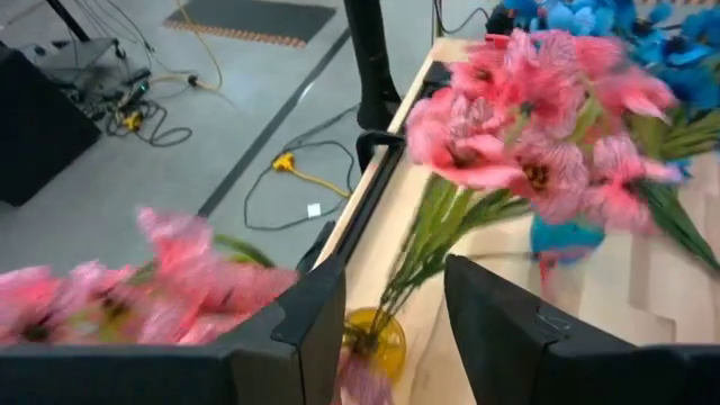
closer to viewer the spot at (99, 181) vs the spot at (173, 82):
the spot at (99, 181)
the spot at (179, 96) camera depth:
2.26 m
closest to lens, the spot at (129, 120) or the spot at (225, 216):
the spot at (225, 216)
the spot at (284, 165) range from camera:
1.76 m
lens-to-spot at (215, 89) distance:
2.24 m
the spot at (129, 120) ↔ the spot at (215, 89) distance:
0.54 m
